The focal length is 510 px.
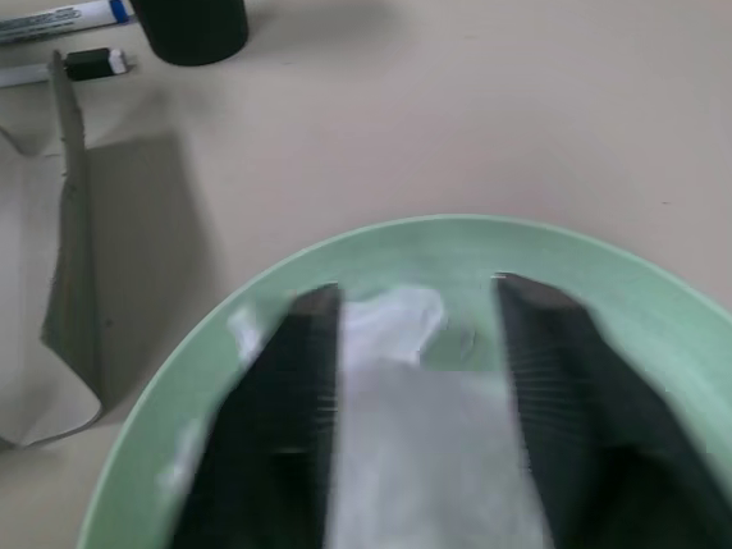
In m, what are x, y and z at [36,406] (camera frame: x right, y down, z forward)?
(-0.109, 0.044, 0.166)

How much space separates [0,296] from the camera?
0.639ft

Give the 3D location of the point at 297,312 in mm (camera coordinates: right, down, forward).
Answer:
(-11, 6, 81)

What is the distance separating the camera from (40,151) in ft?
0.800

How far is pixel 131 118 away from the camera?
26.0 centimetres

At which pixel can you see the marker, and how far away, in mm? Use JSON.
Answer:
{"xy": [47, 22], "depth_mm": 295}

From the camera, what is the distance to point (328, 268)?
0.171 metres

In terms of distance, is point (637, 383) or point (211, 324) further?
point (211, 324)

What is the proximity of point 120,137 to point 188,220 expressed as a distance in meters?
0.072

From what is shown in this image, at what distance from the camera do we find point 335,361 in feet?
0.265

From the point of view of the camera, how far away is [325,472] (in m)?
0.068

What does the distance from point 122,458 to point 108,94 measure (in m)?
0.216

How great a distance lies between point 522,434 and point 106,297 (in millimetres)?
169

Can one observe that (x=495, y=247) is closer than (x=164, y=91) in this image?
Yes

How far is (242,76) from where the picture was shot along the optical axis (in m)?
0.281

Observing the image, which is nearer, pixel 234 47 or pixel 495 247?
pixel 495 247

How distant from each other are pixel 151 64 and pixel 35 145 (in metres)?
0.083

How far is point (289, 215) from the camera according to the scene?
219 mm
